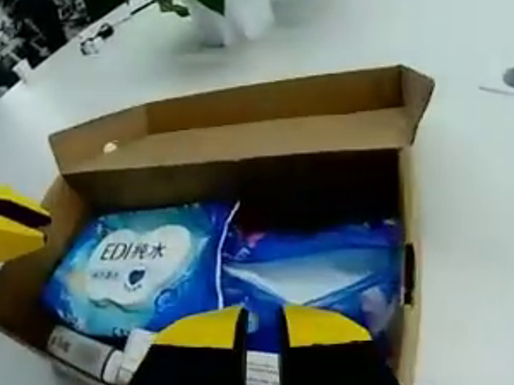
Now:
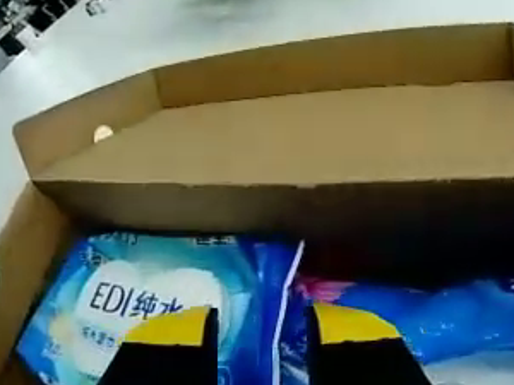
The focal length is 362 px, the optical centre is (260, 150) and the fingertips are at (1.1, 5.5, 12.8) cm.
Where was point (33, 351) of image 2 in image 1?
[53, 296]
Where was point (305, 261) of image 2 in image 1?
[240, 212]
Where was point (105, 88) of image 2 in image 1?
[111, 115]
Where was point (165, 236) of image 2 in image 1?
[153, 209]
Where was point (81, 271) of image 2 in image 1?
[92, 241]
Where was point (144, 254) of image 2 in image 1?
[139, 221]
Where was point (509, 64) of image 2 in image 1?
[399, 95]
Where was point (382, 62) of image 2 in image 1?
[308, 98]
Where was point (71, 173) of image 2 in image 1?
[94, 166]
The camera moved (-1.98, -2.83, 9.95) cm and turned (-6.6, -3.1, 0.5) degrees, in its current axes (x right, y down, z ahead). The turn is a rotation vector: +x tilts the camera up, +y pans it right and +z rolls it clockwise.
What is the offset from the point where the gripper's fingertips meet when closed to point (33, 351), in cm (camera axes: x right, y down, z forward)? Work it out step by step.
Match in image 1: (53, 296)
Lens distortion: too large to triangulate
Depth by eye ≈ 15.3 cm
Right of the camera ≈ -13.0 cm
Down from the camera ≈ 11.6 cm
From the fingertips = (right, down, depth) - fingertips = (-13.0, 11.6, 15.3) - (1.1, 5.5, 12.8) = (-14.1, 6.1, 2.5) cm
Between the fingers? no
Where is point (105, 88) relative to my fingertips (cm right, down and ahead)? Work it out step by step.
Match in image 1: (111, 115)
Lens distortion: too large to triangulate
Depth by eye ≈ 26.5 cm
Right of the camera ≈ -12.2 cm
Down from the camera ≈ -4.9 cm
From the fingertips = (right, down, depth) - fingertips = (-12.2, -4.9, 26.5) - (1.1, 5.5, 12.8) = (-13.3, -10.4, 13.7) cm
Between the fingers? no
